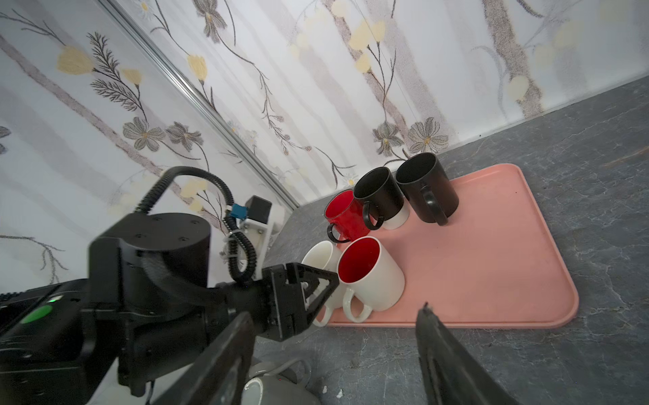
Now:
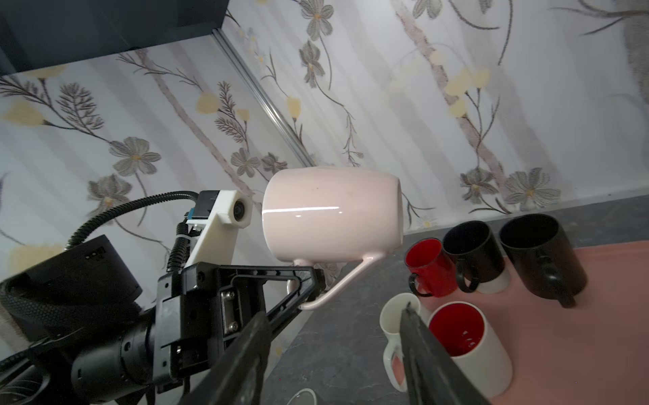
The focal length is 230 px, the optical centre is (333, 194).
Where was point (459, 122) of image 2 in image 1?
[366, 77]
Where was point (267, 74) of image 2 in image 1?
[158, 26]
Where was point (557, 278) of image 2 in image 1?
[433, 202]
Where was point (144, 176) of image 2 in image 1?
out of view
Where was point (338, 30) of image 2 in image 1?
out of view
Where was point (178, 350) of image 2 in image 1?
moved
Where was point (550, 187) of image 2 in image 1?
[441, 134]
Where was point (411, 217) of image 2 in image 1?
[337, 177]
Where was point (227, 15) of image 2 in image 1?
out of view
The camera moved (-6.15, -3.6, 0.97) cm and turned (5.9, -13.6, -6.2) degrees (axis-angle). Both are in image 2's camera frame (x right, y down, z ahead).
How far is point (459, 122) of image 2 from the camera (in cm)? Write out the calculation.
In image 1: (366, 77)
Lens distortion: small, but non-square pixels can throw off triangulation
Depth: about 55.9 cm
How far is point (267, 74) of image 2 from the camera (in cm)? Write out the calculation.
In image 1: (158, 26)
Lens distortion: small, but non-square pixels can throw off triangulation
Depth: about 83.7 cm
